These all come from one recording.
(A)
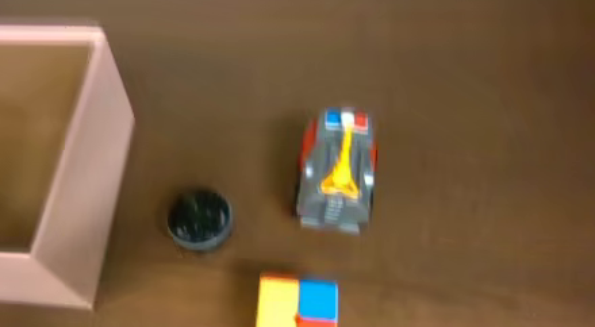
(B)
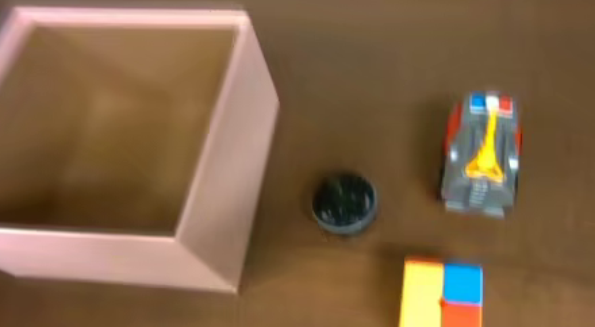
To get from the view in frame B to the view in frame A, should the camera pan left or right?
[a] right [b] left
[a]
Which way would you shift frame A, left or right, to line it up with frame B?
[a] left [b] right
[b]
